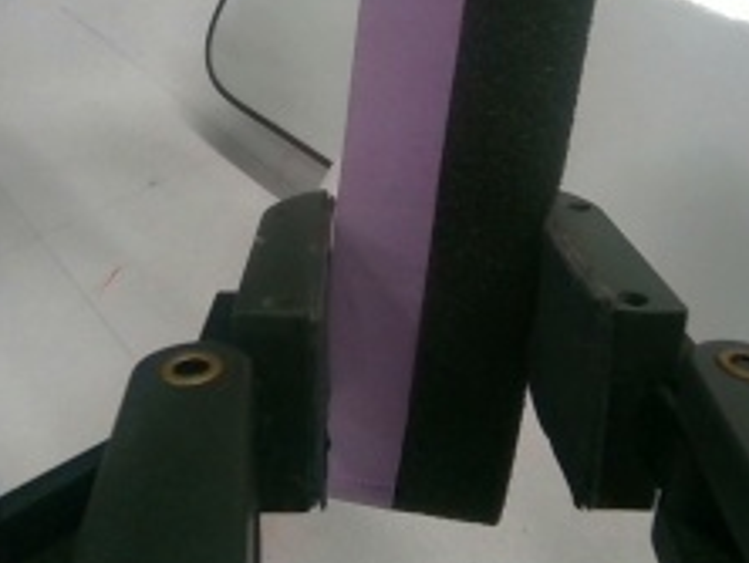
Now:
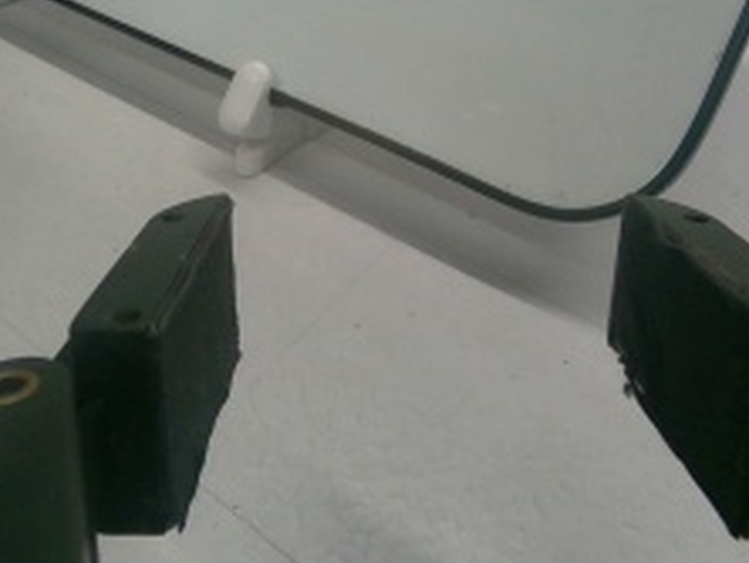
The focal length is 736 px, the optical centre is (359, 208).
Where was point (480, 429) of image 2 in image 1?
out of view
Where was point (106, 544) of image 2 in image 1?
out of view
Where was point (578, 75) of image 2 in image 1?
out of view
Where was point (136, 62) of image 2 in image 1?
hidden
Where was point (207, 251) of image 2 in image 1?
on the gripper
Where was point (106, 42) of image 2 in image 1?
hidden
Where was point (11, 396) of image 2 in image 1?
on the gripper
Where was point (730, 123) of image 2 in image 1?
out of view
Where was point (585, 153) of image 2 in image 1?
out of view
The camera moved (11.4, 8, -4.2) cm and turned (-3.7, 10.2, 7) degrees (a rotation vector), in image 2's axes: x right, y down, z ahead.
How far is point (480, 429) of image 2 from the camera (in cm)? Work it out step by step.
In image 1: out of view, so can't triangulate
Estimated depth ≈ 17.0 cm
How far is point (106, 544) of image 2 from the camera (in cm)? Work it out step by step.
In image 1: out of view, so can't triangulate
Estimated depth ≈ 15.2 cm
